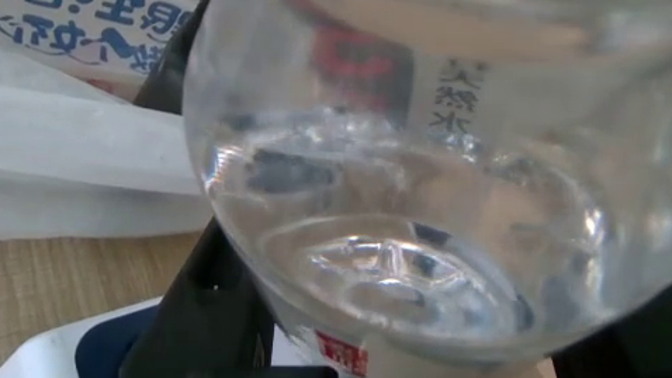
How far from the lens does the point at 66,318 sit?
0.220 meters

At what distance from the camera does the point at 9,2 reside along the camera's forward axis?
0.790 feet

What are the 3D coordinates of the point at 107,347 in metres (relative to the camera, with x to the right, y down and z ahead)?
(-0.090, 0.063, 0.185)

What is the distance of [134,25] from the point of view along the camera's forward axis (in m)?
0.281

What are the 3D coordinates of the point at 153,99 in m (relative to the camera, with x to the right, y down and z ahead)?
(-0.091, -0.045, 0.228)

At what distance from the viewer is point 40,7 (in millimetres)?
249

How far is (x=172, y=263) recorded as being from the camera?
0.845 ft

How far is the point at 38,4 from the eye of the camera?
24.8 centimetres

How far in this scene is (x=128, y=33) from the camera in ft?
0.921

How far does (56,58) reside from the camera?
266 millimetres

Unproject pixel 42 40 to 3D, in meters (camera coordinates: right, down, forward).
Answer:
(-0.166, -0.085, 0.259)

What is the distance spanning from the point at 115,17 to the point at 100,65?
31mm

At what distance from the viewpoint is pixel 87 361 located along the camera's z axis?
17.7cm
